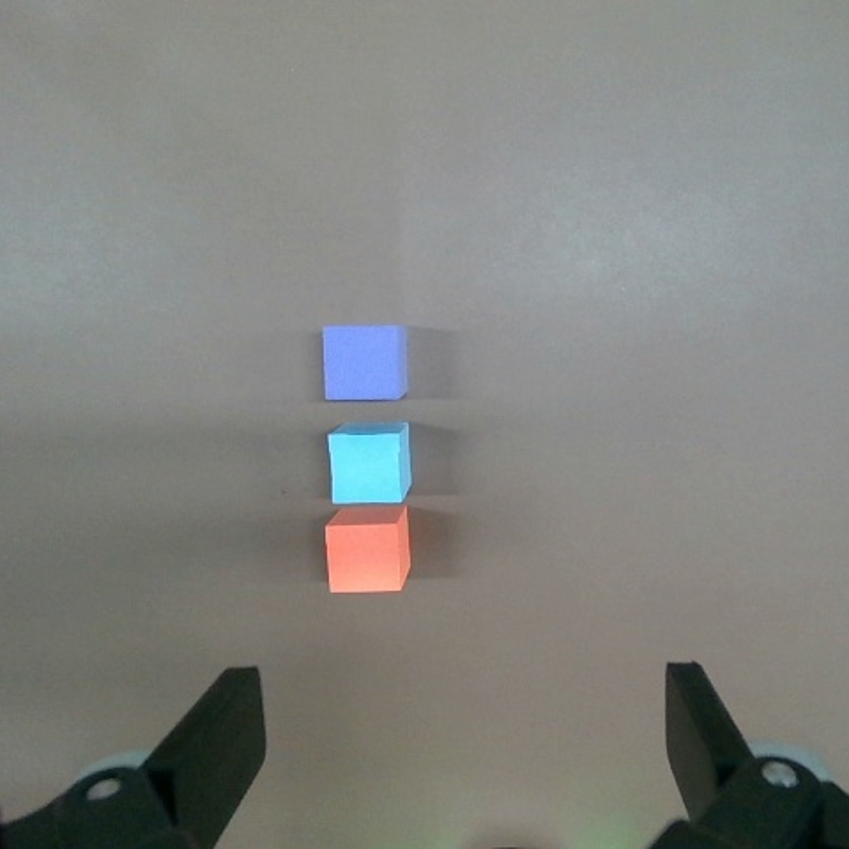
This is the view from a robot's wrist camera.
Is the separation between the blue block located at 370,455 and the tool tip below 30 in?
Yes
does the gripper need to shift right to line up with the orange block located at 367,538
No
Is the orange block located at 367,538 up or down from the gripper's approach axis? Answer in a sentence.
In the gripper's own frame, pointing straight at the orange block located at 367,538 requires the gripper to move down.
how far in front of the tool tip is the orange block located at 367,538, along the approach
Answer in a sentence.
Ignoring sideways offset, the orange block located at 367,538 is ahead of the fingertips along the gripper's axis by 41.4 cm.
